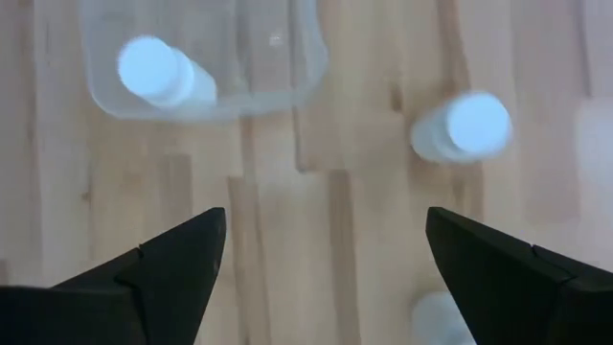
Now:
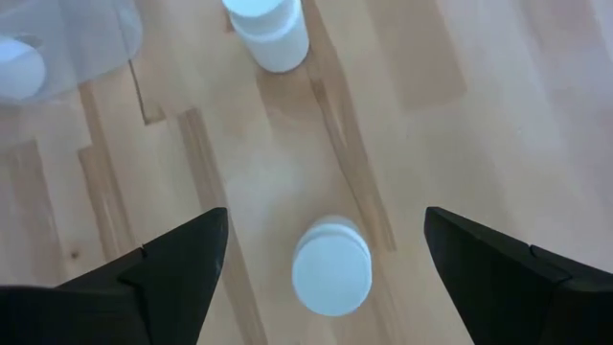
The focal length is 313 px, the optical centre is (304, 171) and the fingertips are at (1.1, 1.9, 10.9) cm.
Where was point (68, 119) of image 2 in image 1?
[225, 145]
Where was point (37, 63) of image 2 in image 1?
[212, 91]
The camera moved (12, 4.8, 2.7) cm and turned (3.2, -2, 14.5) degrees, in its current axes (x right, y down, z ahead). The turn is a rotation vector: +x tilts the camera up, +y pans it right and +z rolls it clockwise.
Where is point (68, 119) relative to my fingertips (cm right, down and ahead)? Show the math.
Match in image 1: (225, 145)
Lens distortion: small
With the camera's turn undone = (225, 145) rotated by (-3.2, 2, -14.5) degrees = (235, 182)
Parallax in x = 235 - 68 = 167 px
Pixels from centre = 235 - 304 = -69 px
Depth = (focal length * move right - pixels from centre * move ahead) / parallax = (313 * 12 - (-69) * 2.7) / 167 = (3756 - (-186.3)) / 167 = 3942.3 / 167 = 23.6 cm
Right of the camera ≈ -18.0 cm
Down from the camera ≈ -4.0 cm
From the fingertips = (right, down, depth) - fingertips = (-18.0, -4.0, 23.6) - (1.1, 1.9, 10.9) = (-19.1, -5.9, 12.7) cm
Between the fingers? no
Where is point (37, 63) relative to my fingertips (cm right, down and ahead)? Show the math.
Match in image 1: (212, 91)
Lens distortion: small
With the camera's turn undone = (212, 91) rotated by (-3.2, 2, -14.5) degrees = (210, 133)
Parallax in x = 210 - 37 = 173 px
Pixels from centre = 210 - 304 = -94 px
Depth = (focal length * move right - pixels from centre * move ahead) / parallax = (313 * 12 - (-94) * 2.7) / 173 = (3756 - (-253.8)) / 173 = 4009.8 / 173 = 23.2 cm
Right of the camera ≈ -20.1 cm
Down from the camera ≈ -8.1 cm
From the fingertips = (right, down, depth) - fingertips = (-20.1, -8.1, 23.2) - (1.1, 1.9, 10.9) = (-21.2, -10.0, 12.3) cm
Between the fingers? no
